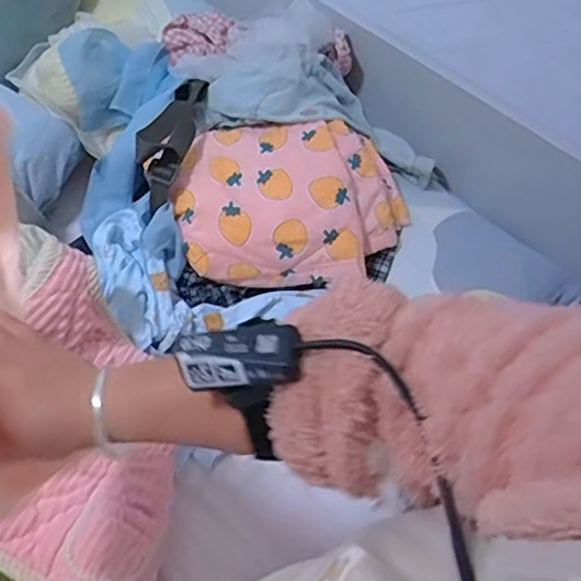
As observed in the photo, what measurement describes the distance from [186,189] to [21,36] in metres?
0.51

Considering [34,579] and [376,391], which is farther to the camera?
[34,579]

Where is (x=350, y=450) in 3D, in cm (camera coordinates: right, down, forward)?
(3.2, 8.6, 34.5)

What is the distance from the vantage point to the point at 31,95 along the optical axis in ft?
3.47

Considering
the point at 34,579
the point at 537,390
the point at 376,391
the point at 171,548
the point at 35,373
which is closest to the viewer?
the point at 537,390

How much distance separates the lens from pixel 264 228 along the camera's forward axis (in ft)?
2.83

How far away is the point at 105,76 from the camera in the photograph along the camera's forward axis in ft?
3.39

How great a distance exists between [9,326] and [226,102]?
63.0 cm

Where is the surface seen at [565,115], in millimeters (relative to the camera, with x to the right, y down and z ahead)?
(387, -251, 882)

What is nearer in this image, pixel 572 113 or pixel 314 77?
pixel 572 113

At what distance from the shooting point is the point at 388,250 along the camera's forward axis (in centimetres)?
92.2

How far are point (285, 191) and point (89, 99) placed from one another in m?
0.42

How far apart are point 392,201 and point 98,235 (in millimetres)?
465

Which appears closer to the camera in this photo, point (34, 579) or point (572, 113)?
point (34, 579)

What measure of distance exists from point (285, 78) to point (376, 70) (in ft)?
0.62

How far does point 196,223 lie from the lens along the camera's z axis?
873 mm

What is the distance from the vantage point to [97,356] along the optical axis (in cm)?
78.7

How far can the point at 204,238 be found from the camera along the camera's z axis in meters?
0.87

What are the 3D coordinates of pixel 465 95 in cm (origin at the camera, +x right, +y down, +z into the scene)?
(27.4, -31.0, 96.8)

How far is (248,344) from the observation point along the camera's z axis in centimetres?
35.4

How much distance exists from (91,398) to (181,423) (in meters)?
0.07

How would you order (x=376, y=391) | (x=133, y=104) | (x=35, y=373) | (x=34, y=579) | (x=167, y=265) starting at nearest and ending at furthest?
(x=376, y=391)
(x=35, y=373)
(x=34, y=579)
(x=167, y=265)
(x=133, y=104)

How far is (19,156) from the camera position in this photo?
946 mm
